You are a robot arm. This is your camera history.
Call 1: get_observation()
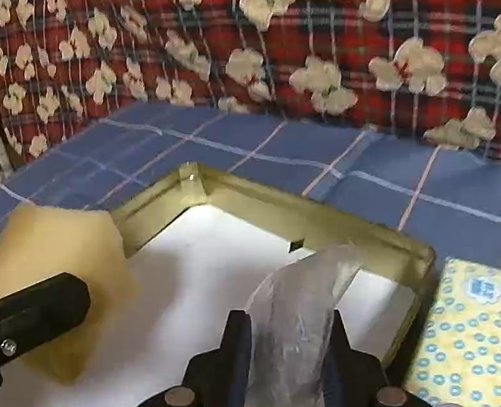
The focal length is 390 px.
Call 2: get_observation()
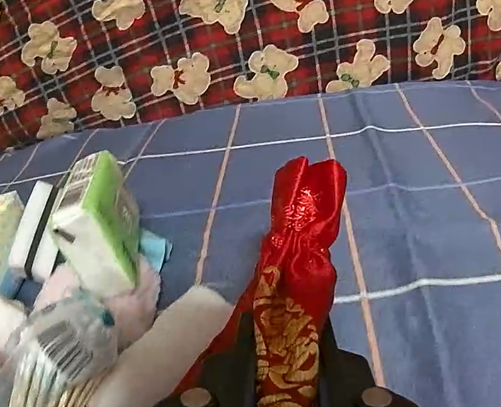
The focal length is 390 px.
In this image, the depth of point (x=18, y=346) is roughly 4.7 inches.
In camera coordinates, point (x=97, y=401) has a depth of 4.8 inches.
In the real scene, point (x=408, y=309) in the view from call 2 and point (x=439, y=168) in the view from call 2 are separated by 5.4 inches, point to point.
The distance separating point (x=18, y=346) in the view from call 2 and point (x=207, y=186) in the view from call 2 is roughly 7.9 inches.
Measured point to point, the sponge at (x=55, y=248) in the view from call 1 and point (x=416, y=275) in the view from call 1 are 7.4 inches apart.
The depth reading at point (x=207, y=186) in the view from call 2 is 11.8 inches.
